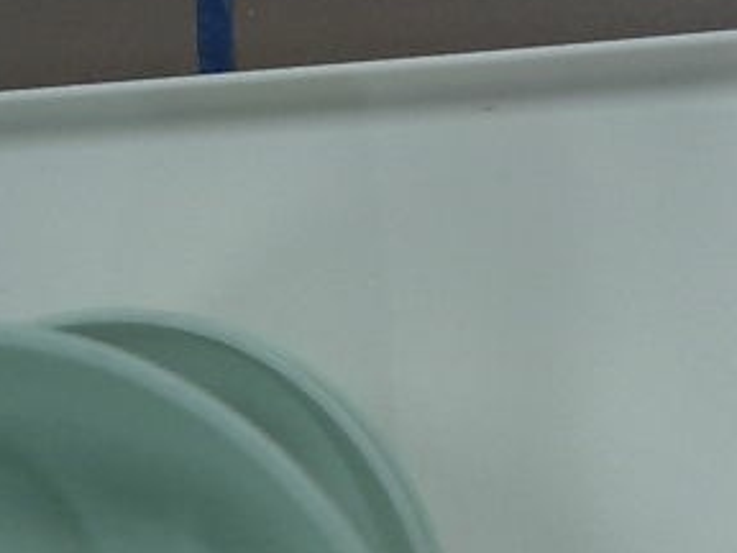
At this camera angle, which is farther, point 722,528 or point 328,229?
point 328,229

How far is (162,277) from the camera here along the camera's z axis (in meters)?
0.310

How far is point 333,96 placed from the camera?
11.87 inches

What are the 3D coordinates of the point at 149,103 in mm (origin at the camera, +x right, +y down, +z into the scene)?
(-58, -46, 309)

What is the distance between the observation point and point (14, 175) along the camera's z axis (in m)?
0.319

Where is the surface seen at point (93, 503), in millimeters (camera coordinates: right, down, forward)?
(-52, 43, 226)

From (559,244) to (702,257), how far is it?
0.034m

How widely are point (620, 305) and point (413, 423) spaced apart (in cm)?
5.8

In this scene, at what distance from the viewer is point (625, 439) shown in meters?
0.286

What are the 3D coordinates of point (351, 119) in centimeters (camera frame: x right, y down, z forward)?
(-0.4, -4.1, 30.2)

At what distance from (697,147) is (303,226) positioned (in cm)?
10.0

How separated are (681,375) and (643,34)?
0.276 ft

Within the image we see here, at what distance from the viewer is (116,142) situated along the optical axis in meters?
0.314

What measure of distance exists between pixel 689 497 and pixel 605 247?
0.062 meters

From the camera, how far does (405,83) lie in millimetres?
297

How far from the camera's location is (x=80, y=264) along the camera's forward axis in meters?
0.314

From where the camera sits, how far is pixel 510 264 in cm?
29.3

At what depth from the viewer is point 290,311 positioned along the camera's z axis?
0.303 meters
